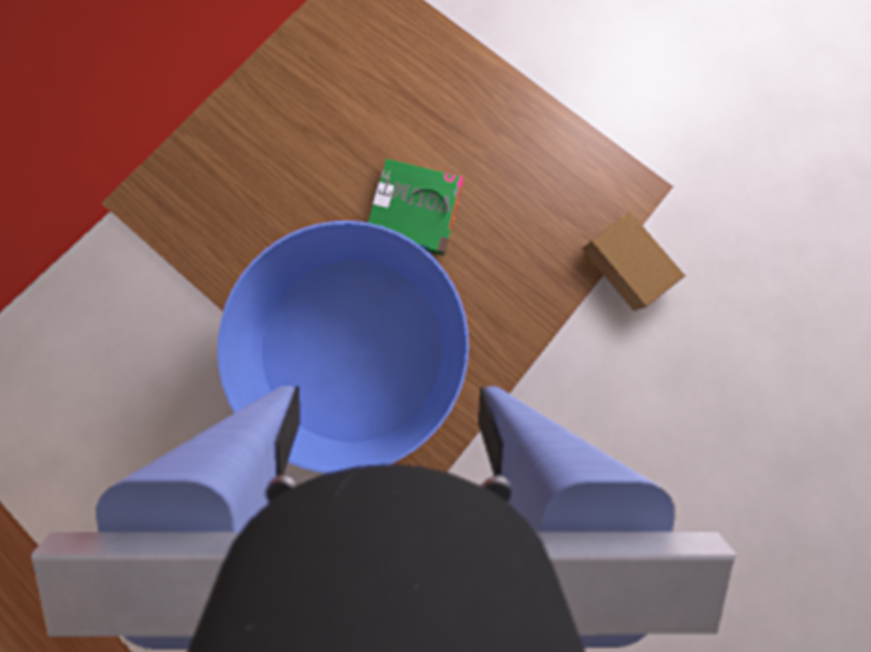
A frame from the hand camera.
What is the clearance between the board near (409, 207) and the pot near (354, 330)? approximately 1.8 cm
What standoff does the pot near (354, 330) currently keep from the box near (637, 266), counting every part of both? approximately 12.8 cm
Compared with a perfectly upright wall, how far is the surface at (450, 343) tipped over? approximately 10°
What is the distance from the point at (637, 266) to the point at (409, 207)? approximately 18.8 cm
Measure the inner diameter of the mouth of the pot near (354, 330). approximately 16.4 cm
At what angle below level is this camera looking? approximately 83°
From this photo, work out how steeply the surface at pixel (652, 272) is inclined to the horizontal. approximately 0°
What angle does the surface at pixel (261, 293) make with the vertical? approximately 9°
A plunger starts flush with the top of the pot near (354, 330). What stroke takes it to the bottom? approximately 7.0 cm
